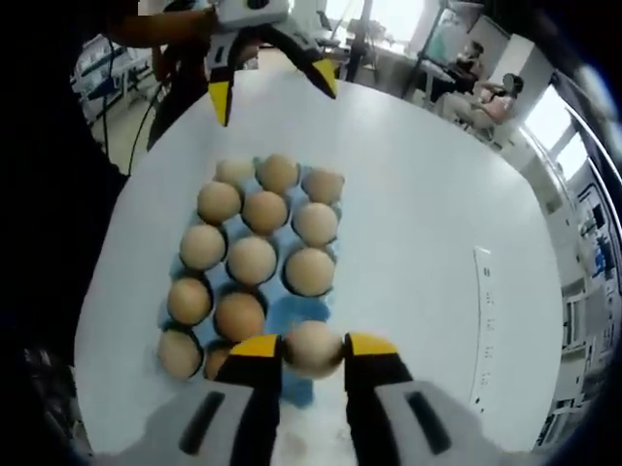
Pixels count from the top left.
Depth to the surface at (431, 255), please. [millimetres] Leave out the unit.
228

I need to know which of the surface at (178, 216) and the surface at (259, 282) is farther from the camera.
surface at (178, 216)

Compare the depth of the surface at (353, 292) and the surface at (357, 353); which is closer to the camera?
surface at (357, 353)

depth from camera for the surface at (377, 186)
[millimetres] Leave out the unit.
264

Give the depth of the surface at (186, 135) relative to the camera. [millimetres] Leave out the unit.
271

